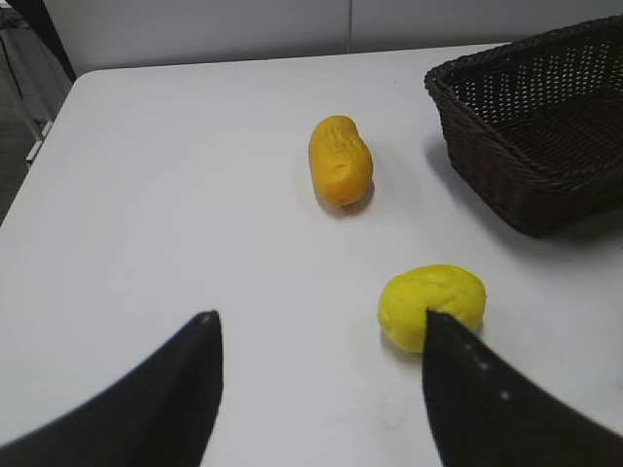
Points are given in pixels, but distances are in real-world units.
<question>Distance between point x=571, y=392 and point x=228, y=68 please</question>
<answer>Somewhere around 54.2 cm.</answer>
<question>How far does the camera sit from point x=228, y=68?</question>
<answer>I'd estimate 65.3 cm.</answer>
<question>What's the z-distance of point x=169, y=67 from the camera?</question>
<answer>Estimated at 66.4 cm.</answer>
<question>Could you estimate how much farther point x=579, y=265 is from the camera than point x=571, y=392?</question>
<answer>Just about 6.7 cm.</answer>
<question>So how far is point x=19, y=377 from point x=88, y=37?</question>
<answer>About 46.9 cm, straight-line.</answer>
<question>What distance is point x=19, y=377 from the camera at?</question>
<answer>Estimated at 36.9 cm.</answer>
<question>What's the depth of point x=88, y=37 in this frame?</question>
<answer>It's roughly 65.2 cm from the lens.</answer>
